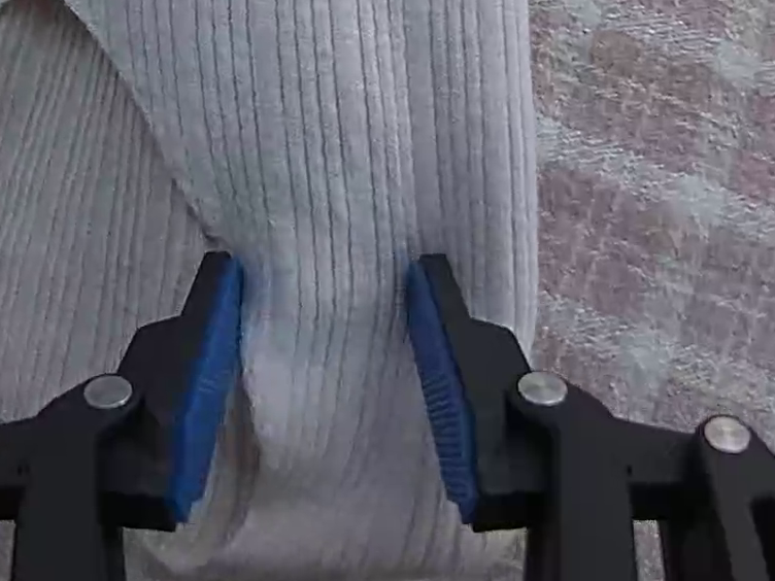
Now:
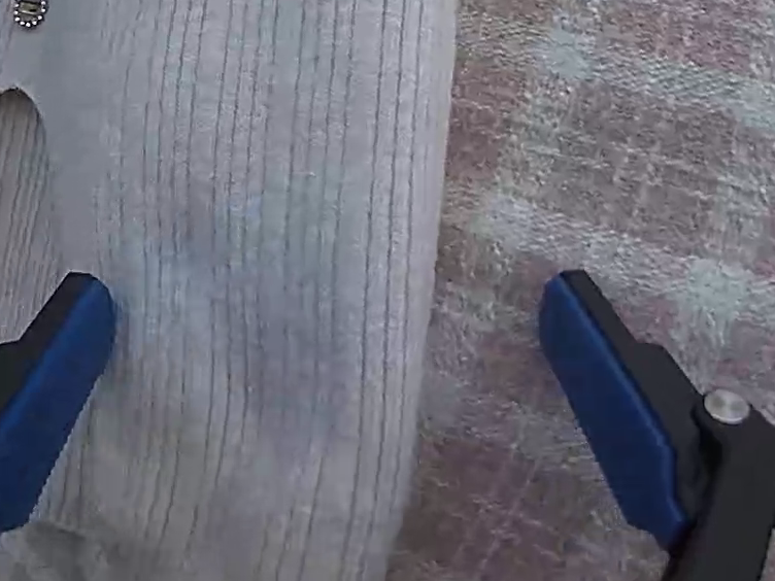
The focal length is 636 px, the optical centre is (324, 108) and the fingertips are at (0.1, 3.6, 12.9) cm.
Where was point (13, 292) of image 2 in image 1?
[24, 210]
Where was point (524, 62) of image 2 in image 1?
[547, 3]
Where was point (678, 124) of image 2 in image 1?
[671, 68]
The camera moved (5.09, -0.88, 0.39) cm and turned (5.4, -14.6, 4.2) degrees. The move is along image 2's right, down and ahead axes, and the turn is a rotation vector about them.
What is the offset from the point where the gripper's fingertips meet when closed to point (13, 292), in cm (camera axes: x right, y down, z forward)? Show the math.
In image 1: (24, 210)
Lens distortion: too large to triangulate
Depth ≈ 15.9 cm
Right of the camera ≈ -8.8 cm
Down from the camera ≈ 5.2 cm
Offset = (right, down, depth) − fingertips = (-8.8, 5.2, 15.9) − (0.1, 3.6, 12.9) = (-8.9, 1.6, 3.0) cm
Would the fingertips close on that exact spot? no
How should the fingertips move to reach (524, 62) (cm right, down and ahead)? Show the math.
In image 1: (547, 3)
Lens distortion: small
With the camera's turn undone = (547, 3) rotated by (-5.4, 14.6, -4.2) degrees = (739, 30)
Shift in x = 739 − 524 = 215 px
Pixels from centre = 739 − 324 = 415 px
Depth = (focal length × move right − pixels from centre × move ahead) / shift = (636 × 5.09 − 415 × 0.39) / 215 = (3237.24 − 161.85) / 215 = 3075.39 / 215 = 14.3 cm
Right of the camera ≈ 4.7 cm
Down from the camera ≈ -1.1 cm
Offset = (right, down, depth) − fingertips = (4.7, -1.1, 14.3) − (0.1, 3.6, 12.9) = (4.6, -4.7, 1.4) cm
Would the fingertips close on that exact spot? no
